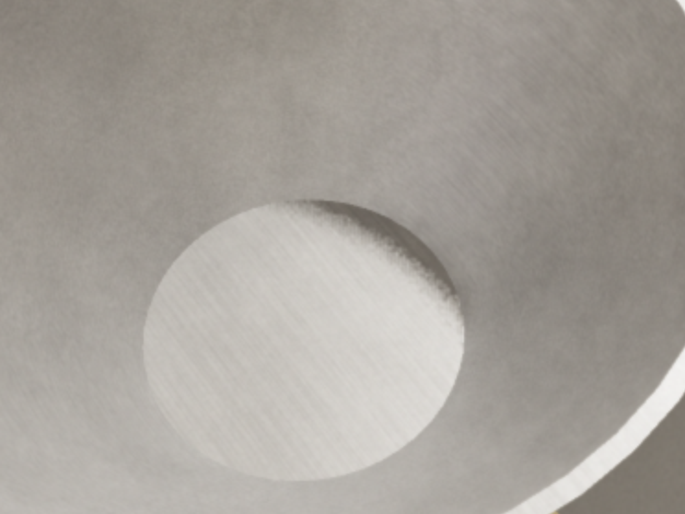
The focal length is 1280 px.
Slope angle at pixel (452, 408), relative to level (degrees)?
approximately 51 deg
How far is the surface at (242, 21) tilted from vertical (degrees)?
approximately 33 deg
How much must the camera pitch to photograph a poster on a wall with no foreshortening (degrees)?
approximately 57 deg
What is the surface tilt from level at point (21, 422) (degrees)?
approximately 57 deg
